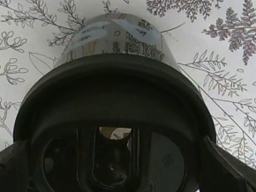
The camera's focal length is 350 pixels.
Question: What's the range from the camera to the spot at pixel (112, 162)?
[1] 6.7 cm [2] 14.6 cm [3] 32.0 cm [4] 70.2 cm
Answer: [2] 14.6 cm

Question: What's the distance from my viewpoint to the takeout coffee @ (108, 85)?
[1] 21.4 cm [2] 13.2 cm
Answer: [2] 13.2 cm

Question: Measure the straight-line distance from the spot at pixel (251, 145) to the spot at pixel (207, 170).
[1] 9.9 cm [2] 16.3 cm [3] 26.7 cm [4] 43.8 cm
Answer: [2] 16.3 cm

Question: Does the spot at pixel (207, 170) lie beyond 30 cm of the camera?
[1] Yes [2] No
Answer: [2] No

